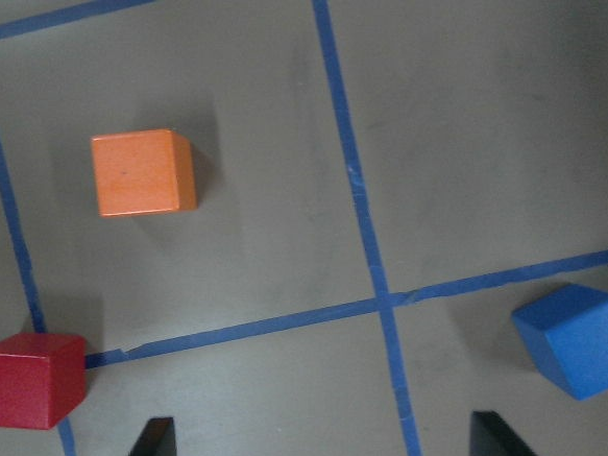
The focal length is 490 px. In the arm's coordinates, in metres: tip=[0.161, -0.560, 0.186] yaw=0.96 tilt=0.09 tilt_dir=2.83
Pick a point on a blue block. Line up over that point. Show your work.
Blue block: pixel (565, 328)
Going straight down, the gripper lands at: (308, 326)
Offset right in the picture ≈ 0.150 m
Offset up in the picture ≈ 0.006 m
Picture right, in the arm's axes = (cos(yaw), sin(yaw)) = (cos(0.96), sin(0.96)) = (0.574, 0.819)
Picture up, in the arm's axes = (-sin(yaw), cos(yaw)) = (-0.819, 0.574)
Move = offset right × picture right + offset up × picture up = 0.150 × (0.574, 0.819) + 0.006 × (-0.819, 0.574) = (0.081, 0.126) m
New position = tip + move = (0.161, -0.560) + (0.081, 0.126) = (0.242, -0.434) m
Distance to move = √(0.081² + 0.126²) = 0.150 m
Lined up already (within 0.02 m)? 0.150 ≥ 0.02, so no
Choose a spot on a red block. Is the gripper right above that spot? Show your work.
Red block: pixel (29, 375)
Going straight down, the gripper lands at: (308, 326)
Offset right in the picture ≈ -0.176 m
Offset up in the picture ≈ -0.019 m
Picture right, in the arm's axes = (cos(yaw), sin(yaw)) = (cos(0.96), sin(0.96)) = (0.574, 0.819)
Picture up, in the arm's axes = (-sin(yaw), cos(yaw)) = (-0.819, 0.574)
Move = offset right × picture right + offset up × picture up = -0.176 × (0.574, 0.819) + (-0.019) × (-0.819, 0.574) = (-0.085, -0.155) m
New position = tip + move = (0.161, -0.560) + (-0.085, -0.155) = (0.076, -0.715) m
Distance to move = √((-0.085)² + (-0.155)²) = 0.177 m
Lined up (within 0.02 m)? 0.177 ≥ 0.02, so no
